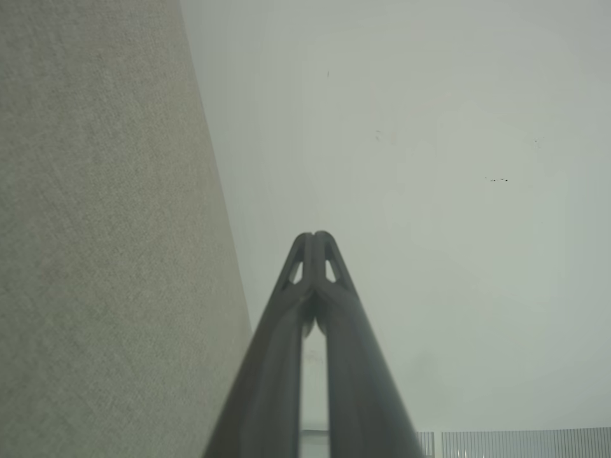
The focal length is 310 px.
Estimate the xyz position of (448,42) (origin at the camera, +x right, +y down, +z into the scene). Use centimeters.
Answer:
(22.6, -29.7, 46.6)

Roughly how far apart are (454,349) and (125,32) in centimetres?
99.9

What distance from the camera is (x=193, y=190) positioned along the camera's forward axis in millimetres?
315

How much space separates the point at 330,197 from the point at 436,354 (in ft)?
1.97

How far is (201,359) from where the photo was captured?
329 mm

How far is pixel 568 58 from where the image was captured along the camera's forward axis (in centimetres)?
45.3

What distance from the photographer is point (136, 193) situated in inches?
8.86

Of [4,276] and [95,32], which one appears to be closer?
[4,276]

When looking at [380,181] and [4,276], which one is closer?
[4,276]

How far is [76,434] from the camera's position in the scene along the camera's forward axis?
0.18 meters

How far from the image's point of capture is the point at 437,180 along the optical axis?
1.982ft

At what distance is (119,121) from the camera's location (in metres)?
0.21

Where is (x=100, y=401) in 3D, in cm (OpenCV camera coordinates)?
(-12.3, 10.4, 19.4)

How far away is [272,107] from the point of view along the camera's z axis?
541 millimetres

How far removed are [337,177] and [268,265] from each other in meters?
0.28

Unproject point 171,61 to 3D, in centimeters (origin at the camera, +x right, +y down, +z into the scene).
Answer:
(-11.7, -14.7, 27.3)

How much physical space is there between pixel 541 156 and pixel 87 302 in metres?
0.70

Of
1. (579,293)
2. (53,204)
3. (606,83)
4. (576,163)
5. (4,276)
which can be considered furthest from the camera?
(579,293)

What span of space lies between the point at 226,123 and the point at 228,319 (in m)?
0.34

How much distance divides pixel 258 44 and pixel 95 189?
406 millimetres

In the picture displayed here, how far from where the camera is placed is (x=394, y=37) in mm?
469

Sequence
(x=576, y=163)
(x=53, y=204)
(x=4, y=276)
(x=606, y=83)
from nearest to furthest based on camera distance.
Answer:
(x=4, y=276) < (x=53, y=204) < (x=606, y=83) < (x=576, y=163)
